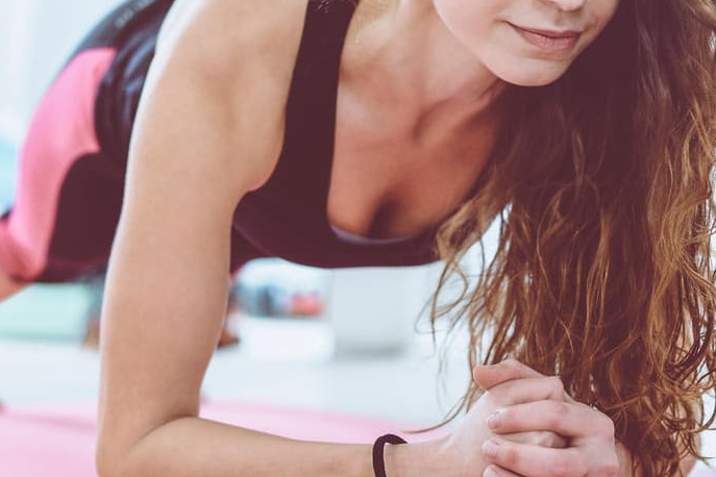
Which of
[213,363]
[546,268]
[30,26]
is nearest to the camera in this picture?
[546,268]

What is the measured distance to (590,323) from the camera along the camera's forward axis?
1.30m

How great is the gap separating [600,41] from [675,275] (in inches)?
9.1

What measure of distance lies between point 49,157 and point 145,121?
2.36 ft

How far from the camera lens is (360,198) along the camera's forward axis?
1434mm

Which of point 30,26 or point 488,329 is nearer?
point 488,329

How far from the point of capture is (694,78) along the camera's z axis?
48.0 inches

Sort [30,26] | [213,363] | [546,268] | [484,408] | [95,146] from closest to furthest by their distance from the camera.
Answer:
1. [484,408]
2. [546,268]
3. [95,146]
4. [213,363]
5. [30,26]

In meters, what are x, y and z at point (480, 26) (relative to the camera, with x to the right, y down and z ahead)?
(0.10, -0.18, 1.13)

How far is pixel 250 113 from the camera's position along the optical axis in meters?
1.25

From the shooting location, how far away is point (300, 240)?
4.88 feet

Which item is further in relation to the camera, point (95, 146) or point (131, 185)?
point (95, 146)

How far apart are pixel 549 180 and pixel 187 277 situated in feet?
1.34

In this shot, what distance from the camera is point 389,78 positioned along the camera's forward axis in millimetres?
1321

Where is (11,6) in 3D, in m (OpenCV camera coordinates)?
(-1.86, -1.25, 7.03)

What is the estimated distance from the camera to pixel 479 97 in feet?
4.41

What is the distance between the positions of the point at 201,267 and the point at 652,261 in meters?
0.42

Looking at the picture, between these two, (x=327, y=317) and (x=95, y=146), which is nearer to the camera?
(x=95, y=146)

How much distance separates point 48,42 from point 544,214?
18.9ft

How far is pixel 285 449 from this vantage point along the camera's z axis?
1.14m

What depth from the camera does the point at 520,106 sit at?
1369 mm

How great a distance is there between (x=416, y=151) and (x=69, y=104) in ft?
2.09

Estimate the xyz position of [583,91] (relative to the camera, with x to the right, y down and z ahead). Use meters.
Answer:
(0.22, -0.15, 1.32)
